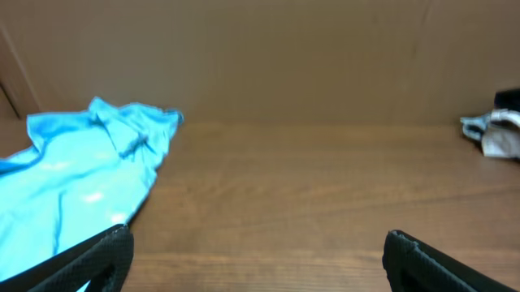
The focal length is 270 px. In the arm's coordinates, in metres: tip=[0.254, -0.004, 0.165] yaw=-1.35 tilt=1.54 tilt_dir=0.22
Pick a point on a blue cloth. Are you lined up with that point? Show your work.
Blue cloth: at (76, 181)
Going straight down, the gripper lands: below the picture
Gap right in the picture ≈ -0.240 m
Gap up in the picture ≈ 0.217 m
Picture right, in the arm's axes = (cos(yaw), sin(yaw)) = (cos(-1.35), sin(-1.35)) = (0.219, -0.976)
Picture up, in the arm's axes = (-sin(yaw), cos(yaw)) = (0.976, 0.219)
Move = gap right × picture right + gap up × picture up = -0.240 × (0.219, -0.976) + 0.217 × (0.976, 0.219) = (0.159, 0.282) m
Goal = tip + move = (0.254, -0.004) + (0.159, 0.282) = (0.413, 0.278) m
Distance to move = √(0.159² + 0.282²) = 0.324 m
Lined up (within 0.02 m)? 0.324 ≥ 0.02, so no
